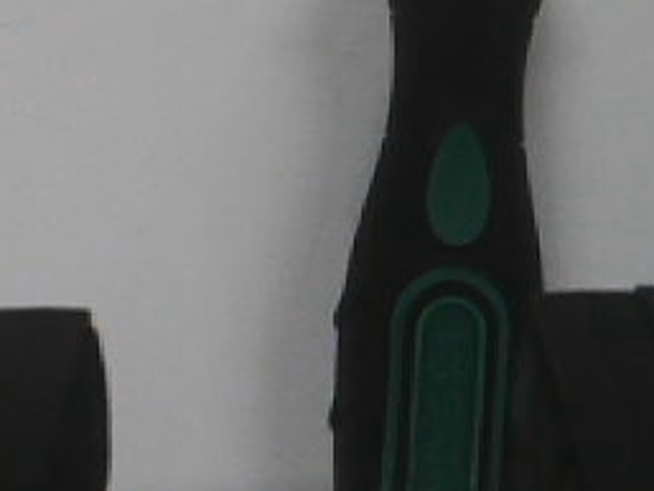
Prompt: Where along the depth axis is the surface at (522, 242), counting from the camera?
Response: Somewhere near 7.5 inches.

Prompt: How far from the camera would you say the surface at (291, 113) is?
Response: It's roughly 8.4 inches from the lens.

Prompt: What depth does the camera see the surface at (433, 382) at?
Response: The depth is 7.5 inches.

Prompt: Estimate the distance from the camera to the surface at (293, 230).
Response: It's about 8.5 inches away.

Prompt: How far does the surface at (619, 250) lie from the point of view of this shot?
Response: Its depth is about 8.5 inches.

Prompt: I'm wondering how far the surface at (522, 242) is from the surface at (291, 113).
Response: Roughly 1.9 inches in a straight line.

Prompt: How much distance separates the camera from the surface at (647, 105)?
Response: Estimated at 8.4 inches.

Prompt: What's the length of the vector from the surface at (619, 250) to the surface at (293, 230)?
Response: About 2.2 inches.

